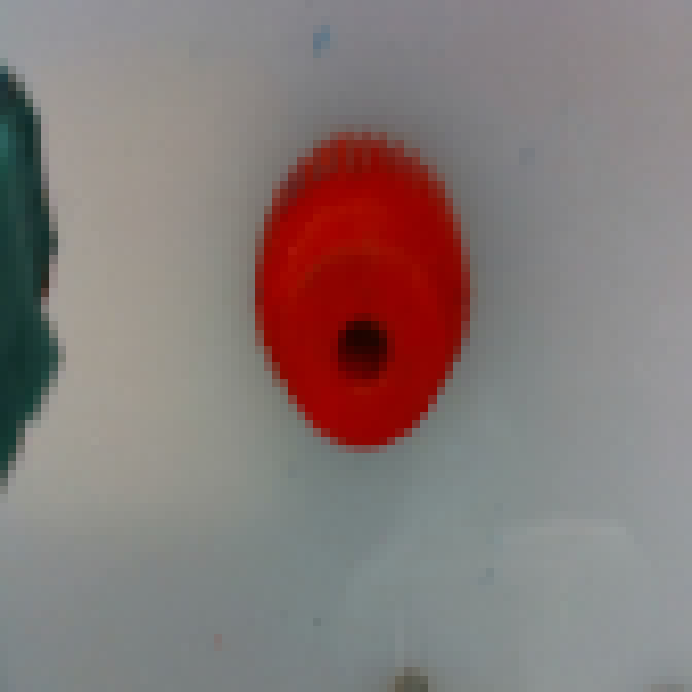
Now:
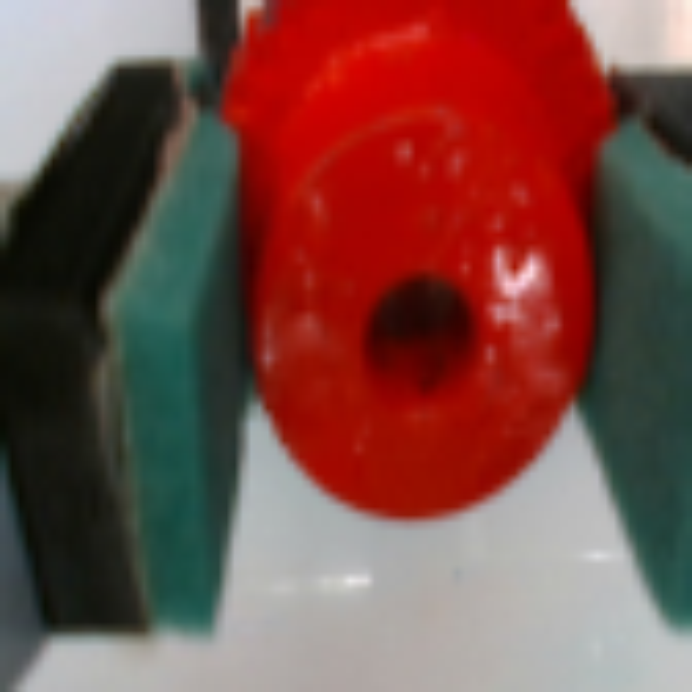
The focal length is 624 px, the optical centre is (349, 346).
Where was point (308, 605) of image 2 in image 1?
out of view
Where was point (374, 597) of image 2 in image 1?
out of view
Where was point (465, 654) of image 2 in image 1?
out of view
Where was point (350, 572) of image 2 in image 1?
out of view
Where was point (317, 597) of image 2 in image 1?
out of view
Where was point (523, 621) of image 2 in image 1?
out of view
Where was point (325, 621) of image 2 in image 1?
out of view
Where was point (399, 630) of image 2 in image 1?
out of view
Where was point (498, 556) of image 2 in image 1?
out of view
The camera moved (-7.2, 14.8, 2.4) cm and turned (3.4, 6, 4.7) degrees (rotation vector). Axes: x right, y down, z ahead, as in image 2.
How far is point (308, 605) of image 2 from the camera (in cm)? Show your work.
Same point in image 1: out of view, so can't triangulate
Depth by eye ≈ 35.3 cm
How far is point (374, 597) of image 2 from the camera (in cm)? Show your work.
Same point in image 1: out of view, so can't triangulate
Depth by eye ≈ 34.9 cm
